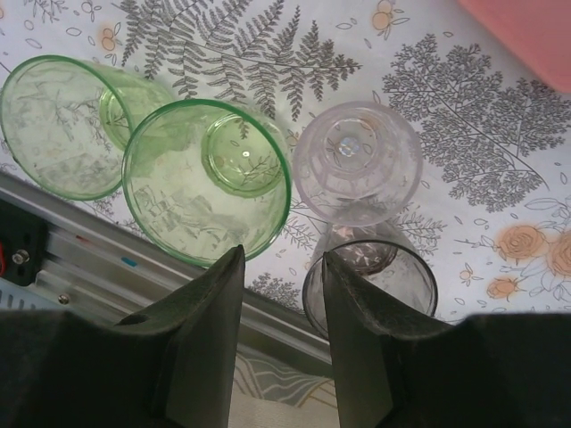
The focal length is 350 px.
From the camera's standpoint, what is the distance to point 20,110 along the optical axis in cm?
18.6

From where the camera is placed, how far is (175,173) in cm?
19.5

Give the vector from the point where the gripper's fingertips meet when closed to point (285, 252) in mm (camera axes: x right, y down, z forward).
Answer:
(1, 12, 127)

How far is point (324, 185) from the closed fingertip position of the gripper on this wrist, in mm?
113

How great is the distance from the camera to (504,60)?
21.1 cm

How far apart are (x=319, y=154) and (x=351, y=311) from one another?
0.17 meters

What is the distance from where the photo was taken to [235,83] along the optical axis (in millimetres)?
235

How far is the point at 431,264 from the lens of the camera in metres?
0.27

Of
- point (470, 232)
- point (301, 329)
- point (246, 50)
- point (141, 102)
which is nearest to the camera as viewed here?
point (141, 102)

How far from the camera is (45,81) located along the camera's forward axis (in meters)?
0.18

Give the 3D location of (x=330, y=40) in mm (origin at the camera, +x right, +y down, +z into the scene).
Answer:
(27, -108, 219)

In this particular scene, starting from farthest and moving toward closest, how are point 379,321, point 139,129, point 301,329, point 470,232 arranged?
1. point 301,329
2. point 470,232
3. point 139,129
4. point 379,321

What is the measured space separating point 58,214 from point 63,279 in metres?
0.07

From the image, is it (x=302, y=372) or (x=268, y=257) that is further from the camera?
(x=302, y=372)

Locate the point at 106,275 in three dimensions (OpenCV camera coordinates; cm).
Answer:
(-16.0, 5.5, 30.9)

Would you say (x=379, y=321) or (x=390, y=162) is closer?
(x=379, y=321)

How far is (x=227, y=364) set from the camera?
107 mm

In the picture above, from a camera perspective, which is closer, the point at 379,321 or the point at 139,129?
the point at 379,321

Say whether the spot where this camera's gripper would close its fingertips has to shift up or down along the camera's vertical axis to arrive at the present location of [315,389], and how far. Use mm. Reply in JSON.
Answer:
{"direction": "down", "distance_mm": 101}

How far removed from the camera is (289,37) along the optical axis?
22.1cm

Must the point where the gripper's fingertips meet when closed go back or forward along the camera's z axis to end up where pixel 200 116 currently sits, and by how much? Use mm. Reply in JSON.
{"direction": "forward", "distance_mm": 31}

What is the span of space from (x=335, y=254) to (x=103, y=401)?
0.10 metres

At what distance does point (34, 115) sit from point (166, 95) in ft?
0.26

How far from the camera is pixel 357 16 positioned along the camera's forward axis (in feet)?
0.70

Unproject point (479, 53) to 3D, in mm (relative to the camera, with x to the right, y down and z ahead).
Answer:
(117, -97, 211)

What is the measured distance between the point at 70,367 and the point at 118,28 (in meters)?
0.26

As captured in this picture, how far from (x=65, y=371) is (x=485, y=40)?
0.25 meters
